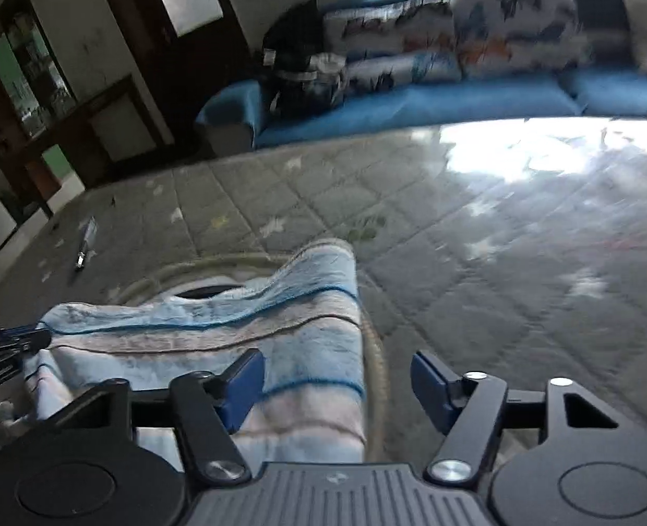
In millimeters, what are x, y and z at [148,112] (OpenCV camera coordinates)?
(-1262, -1071, 2433)

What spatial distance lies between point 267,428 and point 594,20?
1.88 meters

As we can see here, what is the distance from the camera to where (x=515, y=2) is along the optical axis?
116.6 centimetres

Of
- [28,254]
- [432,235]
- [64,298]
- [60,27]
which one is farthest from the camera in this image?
[60,27]

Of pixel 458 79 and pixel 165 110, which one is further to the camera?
pixel 165 110

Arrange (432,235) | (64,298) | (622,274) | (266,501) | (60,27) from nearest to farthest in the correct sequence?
(266,501) → (622,274) → (432,235) → (64,298) → (60,27)

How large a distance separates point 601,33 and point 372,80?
3.524 feet

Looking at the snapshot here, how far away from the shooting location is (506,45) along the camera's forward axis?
1259 mm

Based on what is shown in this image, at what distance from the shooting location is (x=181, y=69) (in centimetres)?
231.2

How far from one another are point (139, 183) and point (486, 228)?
54.1 centimetres

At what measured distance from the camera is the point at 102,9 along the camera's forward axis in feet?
6.17

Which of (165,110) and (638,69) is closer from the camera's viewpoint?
(638,69)

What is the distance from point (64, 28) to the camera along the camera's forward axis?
201.5cm

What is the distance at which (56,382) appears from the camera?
0.24m

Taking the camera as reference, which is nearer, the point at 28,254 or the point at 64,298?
the point at 64,298

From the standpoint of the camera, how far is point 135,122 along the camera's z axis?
251.1cm

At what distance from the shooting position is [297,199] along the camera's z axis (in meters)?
0.37

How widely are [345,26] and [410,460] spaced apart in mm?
1784

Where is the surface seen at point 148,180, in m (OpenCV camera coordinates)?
(-0.281, -0.131, 0.569)

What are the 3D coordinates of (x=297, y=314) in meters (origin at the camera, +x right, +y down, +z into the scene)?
(-0.016, 0.031, 0.233)

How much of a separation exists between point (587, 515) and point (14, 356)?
356 millimetres

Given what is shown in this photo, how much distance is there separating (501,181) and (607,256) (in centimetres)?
11.6

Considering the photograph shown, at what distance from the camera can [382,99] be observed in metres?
1.35
